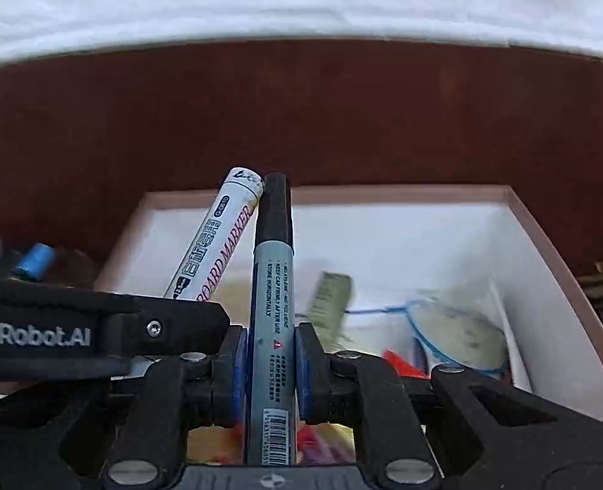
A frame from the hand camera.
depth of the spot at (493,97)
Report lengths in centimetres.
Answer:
Around 33.9 centimeters.
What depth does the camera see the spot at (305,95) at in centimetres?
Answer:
Around 34.0 centimeters.
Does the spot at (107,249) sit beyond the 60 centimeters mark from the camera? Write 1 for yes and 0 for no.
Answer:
0
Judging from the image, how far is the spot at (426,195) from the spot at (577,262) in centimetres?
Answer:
Around 19.8 centimeters.
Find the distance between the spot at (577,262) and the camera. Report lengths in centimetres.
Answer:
Around 42.1 centimeters.
